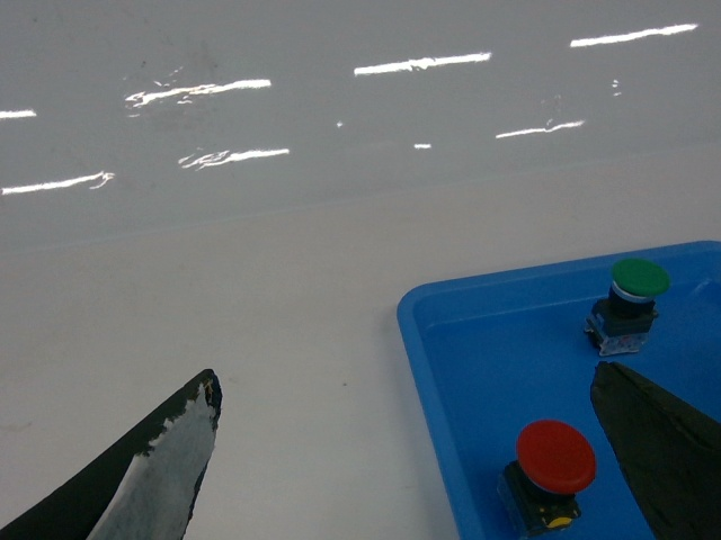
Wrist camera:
Pushing the red button at (557, 458) rightward: does that bring it nearer the image centre?
Answer: no
Moving sideways at a steady speed, the green button at (642, 278) would exit the picture quickest by heading which way, left or right?
Answer: right
Suppose the arm on whichever side of the frame is closer handles the green button at (642, 278). Is that the right-side arm?
Answer: yes
